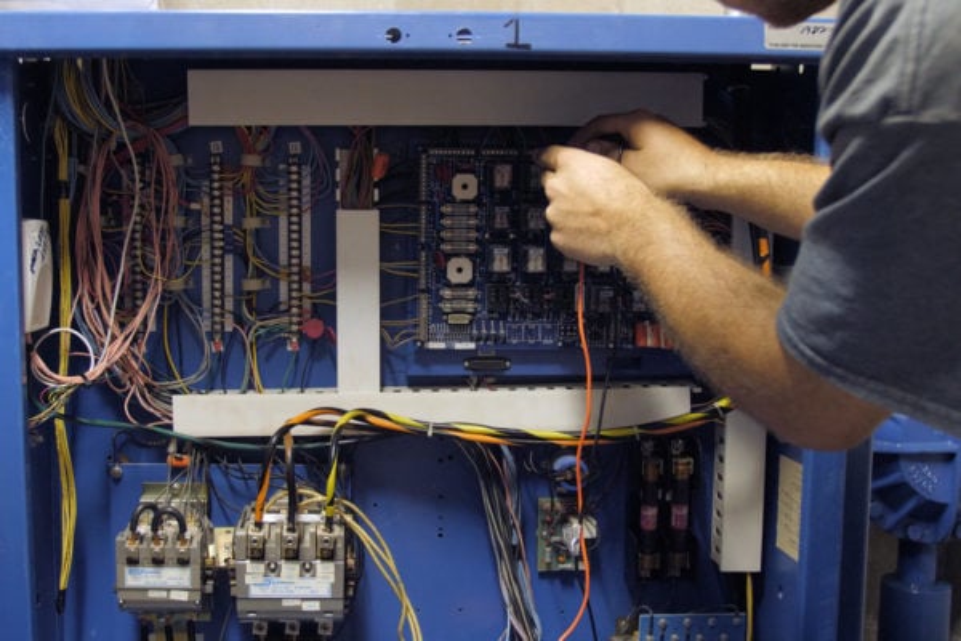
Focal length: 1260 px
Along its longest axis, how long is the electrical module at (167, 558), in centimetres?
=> 14.6 centimetres
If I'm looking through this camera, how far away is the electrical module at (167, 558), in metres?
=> 1.238 metres
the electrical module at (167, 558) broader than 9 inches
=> no
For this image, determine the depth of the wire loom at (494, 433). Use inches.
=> 49.5 inches
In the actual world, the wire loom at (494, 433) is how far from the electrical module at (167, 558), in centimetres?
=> 34.5 centimetres
